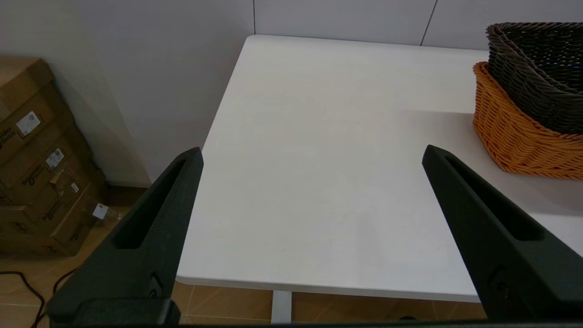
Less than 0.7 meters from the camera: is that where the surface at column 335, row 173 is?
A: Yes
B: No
A
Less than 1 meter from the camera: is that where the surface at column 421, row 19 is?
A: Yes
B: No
A
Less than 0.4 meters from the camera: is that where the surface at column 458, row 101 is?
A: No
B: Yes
A
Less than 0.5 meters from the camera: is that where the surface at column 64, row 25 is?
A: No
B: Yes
A
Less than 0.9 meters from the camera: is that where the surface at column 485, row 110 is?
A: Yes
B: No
A
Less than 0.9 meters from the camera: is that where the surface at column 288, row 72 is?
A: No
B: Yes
B
